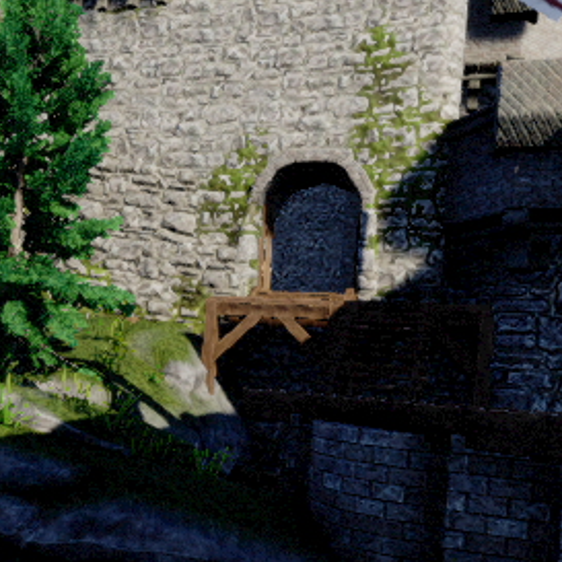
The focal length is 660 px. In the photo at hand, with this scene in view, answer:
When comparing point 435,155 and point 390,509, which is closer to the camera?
point 390,509

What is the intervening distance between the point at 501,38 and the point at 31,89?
625 inches

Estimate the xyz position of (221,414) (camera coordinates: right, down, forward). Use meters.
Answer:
(-1.37, 3.05, 14.39)

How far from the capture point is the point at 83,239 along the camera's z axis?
37.9ft

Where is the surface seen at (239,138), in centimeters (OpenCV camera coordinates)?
(-123, -372, 1869)

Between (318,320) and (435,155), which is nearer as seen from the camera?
(318,320)

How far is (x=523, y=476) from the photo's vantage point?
6.32 m

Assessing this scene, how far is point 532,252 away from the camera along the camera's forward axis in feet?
51.3

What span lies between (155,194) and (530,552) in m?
14.7

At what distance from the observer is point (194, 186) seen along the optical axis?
737 inches

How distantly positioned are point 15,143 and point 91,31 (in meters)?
11.3

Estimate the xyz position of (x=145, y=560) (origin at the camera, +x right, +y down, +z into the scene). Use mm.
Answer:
(-1413, 2914, 6377)

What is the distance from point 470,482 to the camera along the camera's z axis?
641 cm

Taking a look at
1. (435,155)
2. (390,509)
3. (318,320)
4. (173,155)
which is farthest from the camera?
(173,155)

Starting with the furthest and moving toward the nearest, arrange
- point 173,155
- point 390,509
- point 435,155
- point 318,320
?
1. point 173,155
2. point 435,155
3. point 318,320
4. point 390,509

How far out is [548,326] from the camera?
15.4 meters

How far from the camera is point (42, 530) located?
6266mm

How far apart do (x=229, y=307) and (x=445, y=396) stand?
5.48 metres

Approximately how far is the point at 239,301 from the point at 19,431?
7923mm

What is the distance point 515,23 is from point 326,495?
61.9 feet

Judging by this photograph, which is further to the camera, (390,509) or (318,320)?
(318,320)

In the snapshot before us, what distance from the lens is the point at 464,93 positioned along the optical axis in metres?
22.5

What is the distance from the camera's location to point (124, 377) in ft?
41.1
